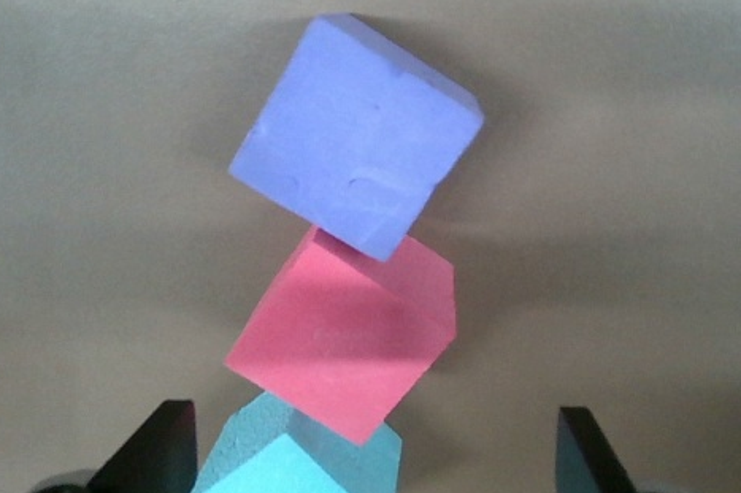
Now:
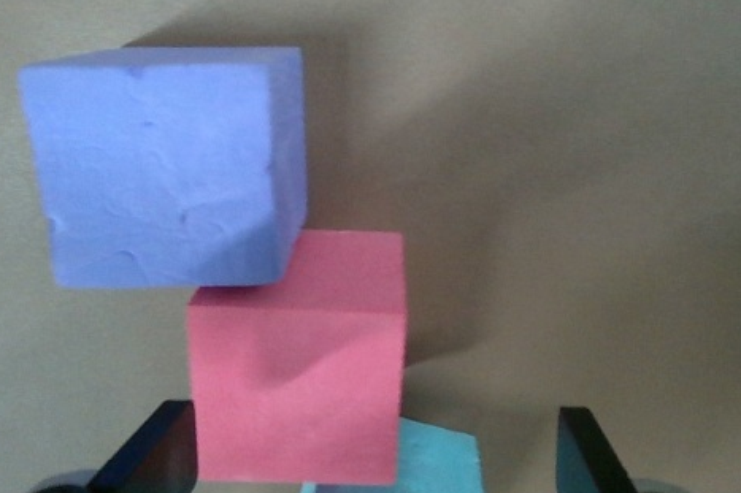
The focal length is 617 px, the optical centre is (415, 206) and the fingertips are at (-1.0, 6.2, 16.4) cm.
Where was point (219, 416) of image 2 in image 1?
[275, 327]
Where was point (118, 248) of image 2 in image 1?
[291, 172]
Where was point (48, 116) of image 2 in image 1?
[314, 59]
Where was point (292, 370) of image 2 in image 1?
[350, 326]
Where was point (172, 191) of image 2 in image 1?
[358, 158]
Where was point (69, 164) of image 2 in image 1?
[301, 97]
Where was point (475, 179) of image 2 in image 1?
[530, 261]
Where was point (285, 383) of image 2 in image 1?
[338, 333]
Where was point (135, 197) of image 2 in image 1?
[330, 147]
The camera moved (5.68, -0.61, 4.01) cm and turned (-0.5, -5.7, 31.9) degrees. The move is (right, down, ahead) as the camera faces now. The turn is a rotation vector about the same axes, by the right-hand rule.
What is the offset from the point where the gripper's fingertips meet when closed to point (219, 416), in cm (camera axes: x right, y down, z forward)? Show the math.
Match in image 1: (275, 327)
Lens distortion: small
Corrected for the turn = (275, 327) rotated by (0.5, 5.7, -31.9) degrees = (417, 359)
Disparity in x = 417 - 219 = 198 px
Pixels from centre = 417 - 415 = 2 px
Depth = (focal length * move right - pixels from centre * move ahead) / disparity = (617 * 5.68 - 2 * 4.01) / 198 = (3504.56 - 8.02) / 198 = 3496.54 / 198 = 17.7 cm
Right of the camera = (x - centre x) * depth / focal length = (219 - 415) * 17.7 / 617 = -5.6 cm
Down from the camera = (y - centre y) * depth / focal length = (416 - 206) * 17.7 / 617 = 6.0 cm
Offset = (right, down, depth) - fingertips = (-5.6, 6.0, 17.7) - (-1.0, 6.2, 16.4) = (-4.6, -0.2, 1.3) cm
Is that point where the fingertips would close? maybe
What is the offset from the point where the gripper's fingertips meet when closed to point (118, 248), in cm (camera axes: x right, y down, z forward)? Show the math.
Match in image 1: (291, 172)
Lens distortion: small
Corrected for the turn = (291, 172) rotated by (0.5, 5.7, -31.9) degrees = (350, 221)
Disparity in x = 350 - 118 = 232 px
Pixels from centre = 350 - 415 = -65 px
Depth = (focal length * move right - pixels from centre * move ahead) / disparity = (617 * 5.68 - (-65) * 4.01) / 232 = (3504.56 - (-260.65)) / 232 = 3765.21 / 232 = 16.2 cm
Right of the camera = (x - centre x) * depth / focal length = (118 - 415) * 16.2 / 617 = -7.8 cm
Down from the camera = (y - centre y) * depth / focal length = (248 - 206) * 16.2 / 617 = 1.1 cm
Offset = (right, down, depth) - fingertips = (-7.8, 1.1, 16.2) - (-1.0, 6.2, 16.4) = (-6.8, -5.1, -0.2) cm
Is that point where the fingertips would close? no
